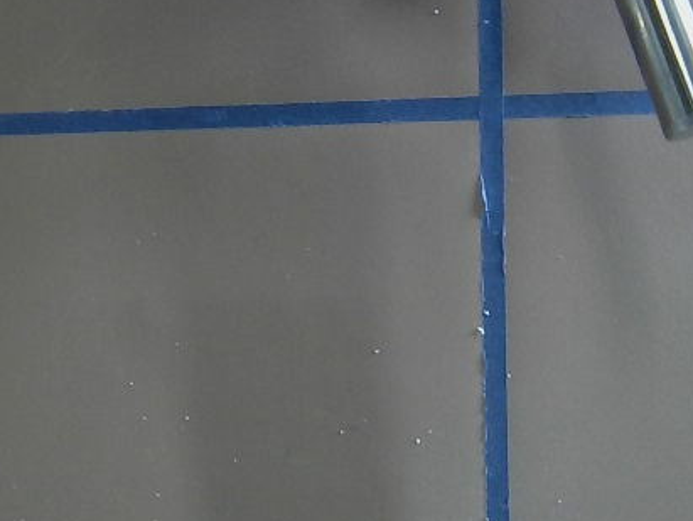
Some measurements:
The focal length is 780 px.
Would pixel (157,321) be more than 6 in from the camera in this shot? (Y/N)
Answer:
Y
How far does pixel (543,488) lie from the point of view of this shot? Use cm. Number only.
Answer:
33.8
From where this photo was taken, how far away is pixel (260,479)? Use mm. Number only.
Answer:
356
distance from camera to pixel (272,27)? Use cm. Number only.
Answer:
33.8
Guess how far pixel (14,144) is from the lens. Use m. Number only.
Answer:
0.359
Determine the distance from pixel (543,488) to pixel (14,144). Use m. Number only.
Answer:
0.282
